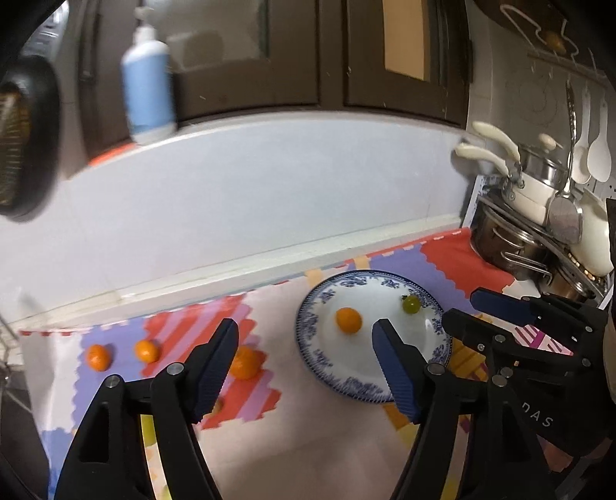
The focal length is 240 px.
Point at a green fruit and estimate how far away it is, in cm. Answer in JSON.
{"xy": [411, 304], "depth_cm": 30.7}
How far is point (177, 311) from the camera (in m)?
0.318
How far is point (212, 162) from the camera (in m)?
0.242
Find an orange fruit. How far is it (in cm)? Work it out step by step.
Location: (349, 320)
Edges: (335, 320), (362, 320)
Size in the image = 362 - 335 = 27 px
True size ≈ 3.4 cm
Depth = focal length · true size / size in the image = 240 · 3.4 / 27 = 30.2 cm
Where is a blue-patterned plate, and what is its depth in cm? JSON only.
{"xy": [308, 327], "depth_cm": 29.9}
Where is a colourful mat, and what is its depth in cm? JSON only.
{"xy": [443, 262], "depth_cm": 41.2}
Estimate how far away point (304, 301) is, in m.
0.329
